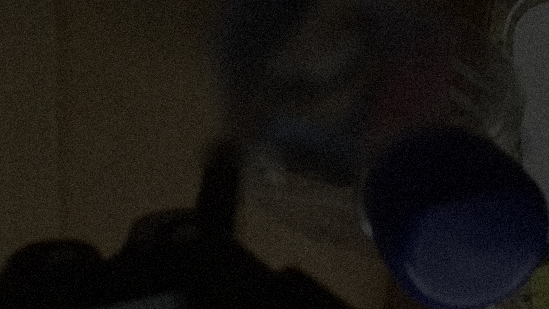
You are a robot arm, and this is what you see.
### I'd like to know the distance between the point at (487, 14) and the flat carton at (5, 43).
7.2 inches

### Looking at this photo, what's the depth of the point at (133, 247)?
4.9 inches

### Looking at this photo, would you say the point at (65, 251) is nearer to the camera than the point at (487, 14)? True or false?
true

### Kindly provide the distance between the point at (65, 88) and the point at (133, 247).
7.5 inches

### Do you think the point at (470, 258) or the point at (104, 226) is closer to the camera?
the point at (470, 258)

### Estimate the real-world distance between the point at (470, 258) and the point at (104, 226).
8.6 inches

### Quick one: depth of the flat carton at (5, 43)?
10.5 inches

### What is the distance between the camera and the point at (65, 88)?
11.9 inches

